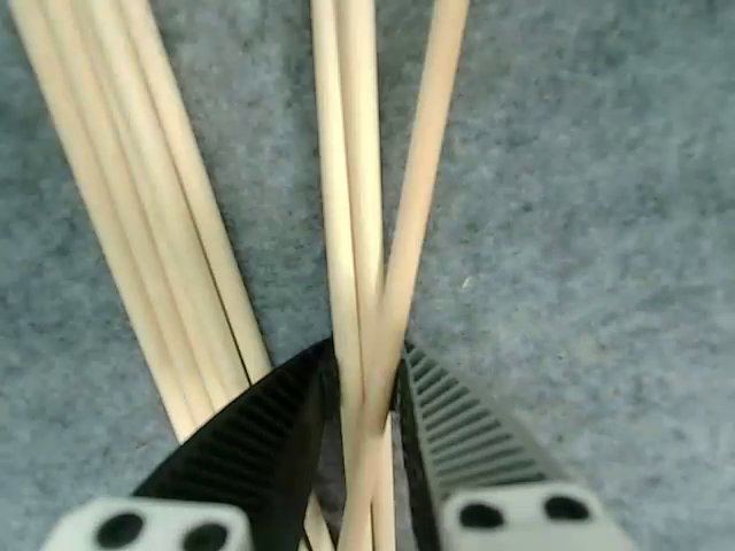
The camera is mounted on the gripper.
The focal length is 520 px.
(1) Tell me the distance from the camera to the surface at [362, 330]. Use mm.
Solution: Approximately 107 mm
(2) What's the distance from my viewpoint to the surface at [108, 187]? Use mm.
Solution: Approximately 93 mm
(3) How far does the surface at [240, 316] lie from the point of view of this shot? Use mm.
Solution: Approximately 106 mm
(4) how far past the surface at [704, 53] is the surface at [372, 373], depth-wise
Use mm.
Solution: Approximately 27 mm
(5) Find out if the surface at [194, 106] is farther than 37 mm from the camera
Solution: Yep
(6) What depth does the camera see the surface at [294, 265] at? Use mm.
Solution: Approximately 102 mm
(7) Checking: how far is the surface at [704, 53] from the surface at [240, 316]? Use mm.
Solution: Approximately 95 mm
